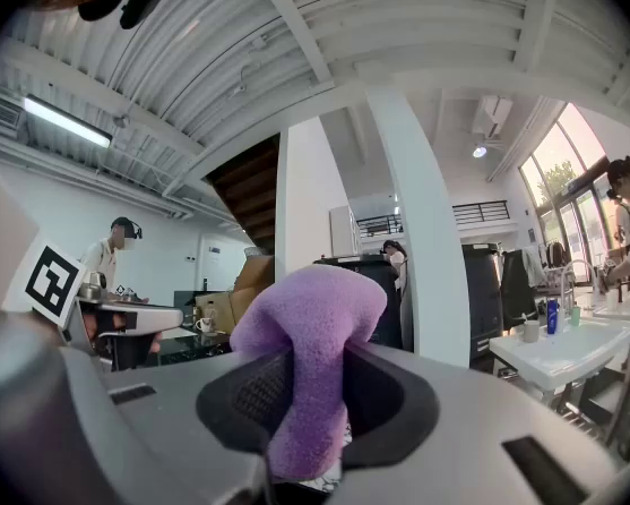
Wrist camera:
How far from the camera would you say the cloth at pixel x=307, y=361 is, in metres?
0.09 meters
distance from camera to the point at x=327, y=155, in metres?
2.68 meters
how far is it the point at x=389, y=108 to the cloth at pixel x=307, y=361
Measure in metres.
1.24 meters
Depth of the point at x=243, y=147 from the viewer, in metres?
1.62 meters
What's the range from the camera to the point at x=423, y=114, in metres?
2.74 meters
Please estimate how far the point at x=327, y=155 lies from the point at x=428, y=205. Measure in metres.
2.52 meters
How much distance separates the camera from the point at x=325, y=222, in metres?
2.04 meters
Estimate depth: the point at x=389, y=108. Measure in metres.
0.79 meters
